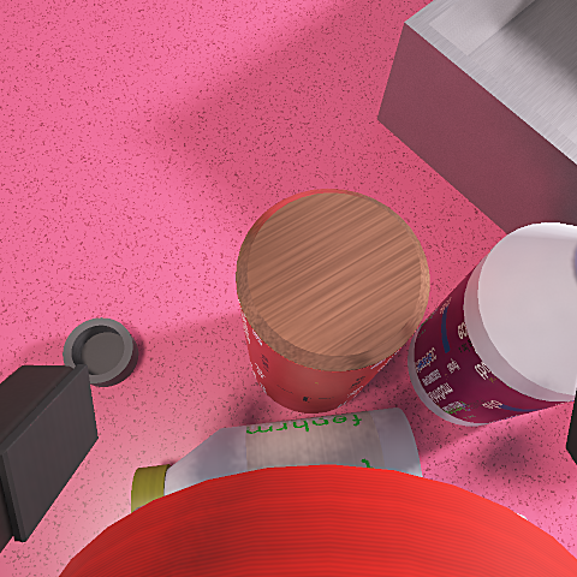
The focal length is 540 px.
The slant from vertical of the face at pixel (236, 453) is 58 degrees.
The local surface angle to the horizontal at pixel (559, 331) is 57 degrees.
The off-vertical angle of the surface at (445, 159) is 0 degrees.
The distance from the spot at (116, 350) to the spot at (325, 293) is 6 inches.
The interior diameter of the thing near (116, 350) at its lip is 1 inch.
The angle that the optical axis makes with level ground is 70 degrees.
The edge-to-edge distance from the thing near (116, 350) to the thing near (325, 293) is 2 inches.
